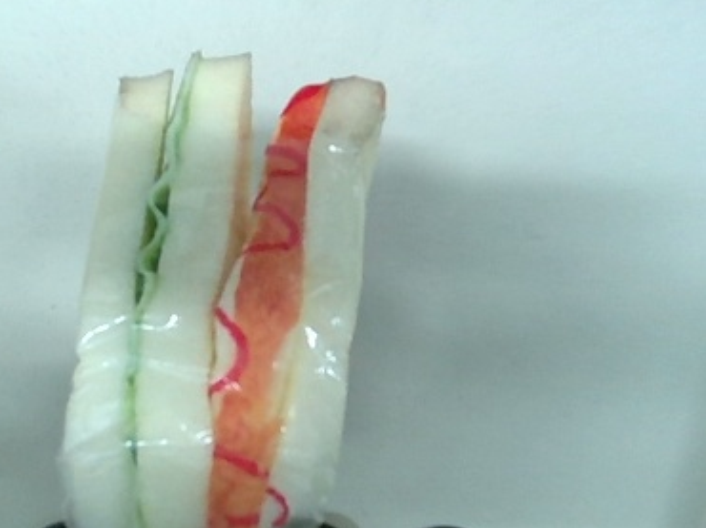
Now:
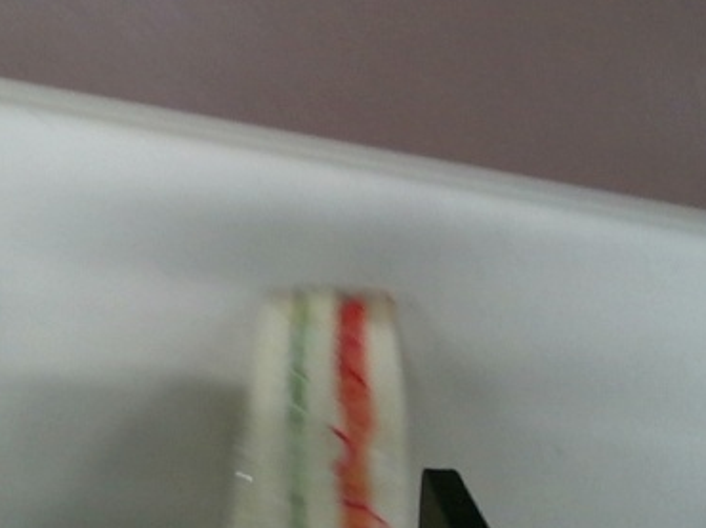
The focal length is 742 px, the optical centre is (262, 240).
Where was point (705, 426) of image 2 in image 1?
[696, 193]
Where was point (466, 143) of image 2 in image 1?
out of view
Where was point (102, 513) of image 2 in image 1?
[1, 318]
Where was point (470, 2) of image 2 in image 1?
out of view
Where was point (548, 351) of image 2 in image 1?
[511, 106]
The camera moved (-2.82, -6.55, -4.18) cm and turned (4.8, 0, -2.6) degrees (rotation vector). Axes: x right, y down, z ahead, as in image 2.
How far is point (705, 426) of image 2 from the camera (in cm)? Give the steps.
Same point in image 1: (696, 193)
Lens distortion: small
Corrected for the turn = (696, 193) rotated by (-4.8, 0, 2.6) degrees = (696, 275)
Disparity in y = 275 - 426 = -151 px
Pixels from centre = 275 - 240 = 35 px
Depth = (focal length · move down - pixels from centre · move ahead) / disparity = (742 · (-6.55) - 35 · (-4.18)) / (-151) = (-4860.1 - (-146.3)) / (-151) = -4713.8 / (-151) = 31.2 cm
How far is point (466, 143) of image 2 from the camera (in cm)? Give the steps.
Same point in image 1: out of view, so can't triangulate
Depth by eye ≈ 28.1 cm
